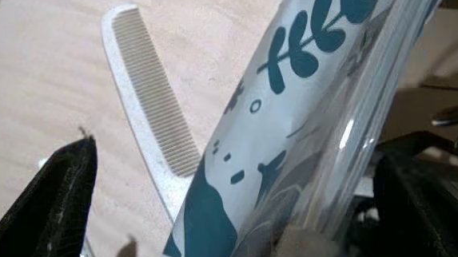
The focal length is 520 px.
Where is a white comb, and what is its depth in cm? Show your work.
Position in the image: (150, 100)
Endpoints: (128, 121), (177, 101)
Span in the image = sqrt((177 - 128)^2 + (121 - 101)^2) = 53 px
Actual span ≈ 2.7 cm
Distance = focal length * actual span / span in the image = 520 * 2.7 / 53 = 26.5 cm
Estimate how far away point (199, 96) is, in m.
0.272
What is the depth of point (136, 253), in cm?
25.2
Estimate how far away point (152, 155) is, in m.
0.263
